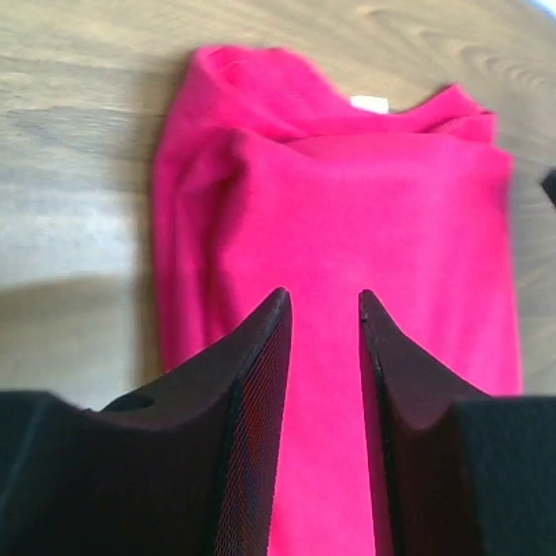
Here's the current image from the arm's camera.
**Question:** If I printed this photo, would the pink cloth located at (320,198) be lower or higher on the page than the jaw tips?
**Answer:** Higher

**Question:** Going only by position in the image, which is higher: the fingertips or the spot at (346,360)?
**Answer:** The fingertips

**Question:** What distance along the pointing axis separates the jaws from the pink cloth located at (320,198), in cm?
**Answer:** Roughly 7.0cm

